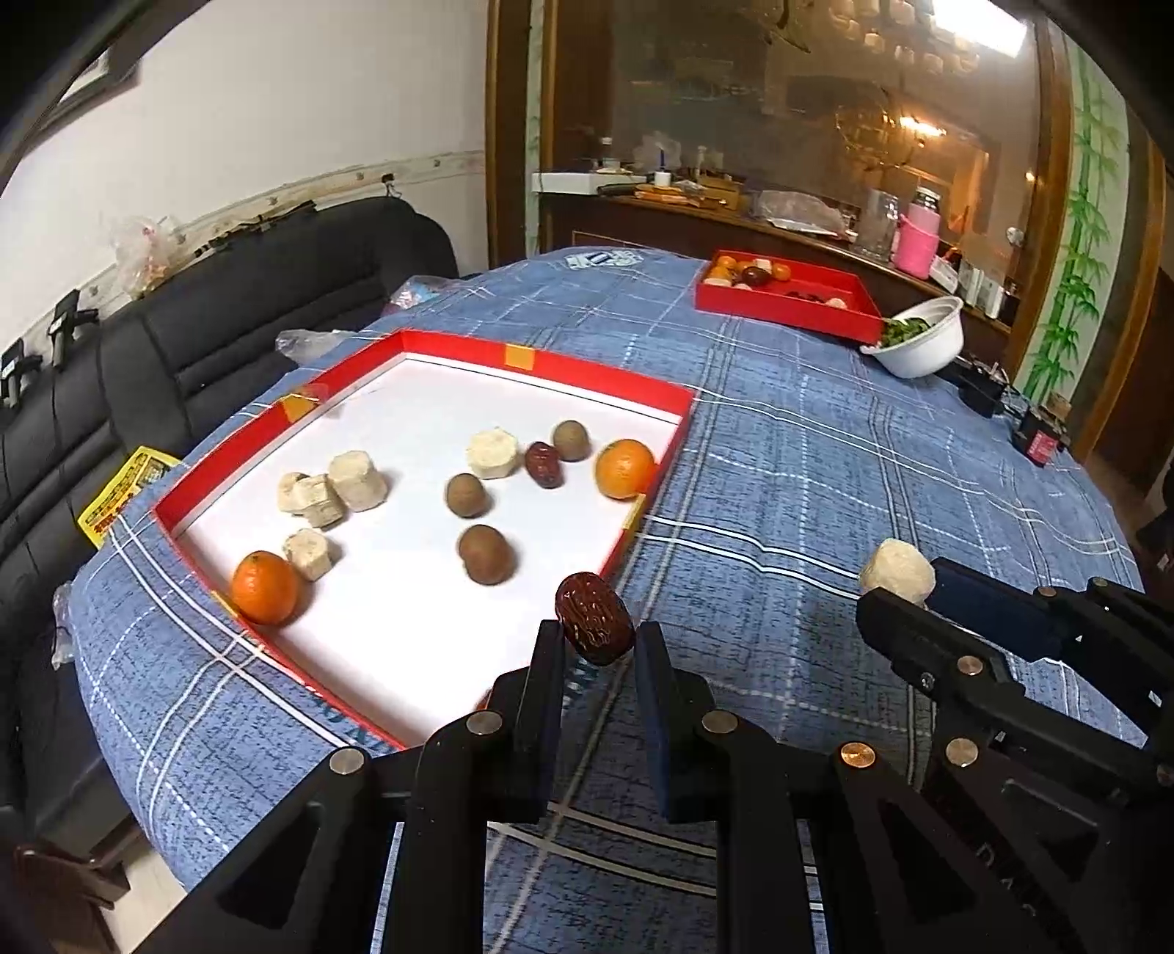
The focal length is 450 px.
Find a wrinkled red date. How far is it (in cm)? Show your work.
Location: (595, 617)
Opposite edges: (568, 577), (619, 659)
Size in the image = √((619 − 568)² + (659 − 577)²) = 97 px
True size ≈ 2.7 cm
Depth = focal length × true size / size in the image = 450 × 2.7 / 97 = 12.5 cm
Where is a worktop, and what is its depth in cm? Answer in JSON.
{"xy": [806, 470], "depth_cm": 27.8}
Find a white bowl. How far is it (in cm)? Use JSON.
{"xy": [927, 346], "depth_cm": 34.7}
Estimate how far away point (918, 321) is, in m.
0.405
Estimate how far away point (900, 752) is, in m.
0.145
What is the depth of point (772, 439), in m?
0.302
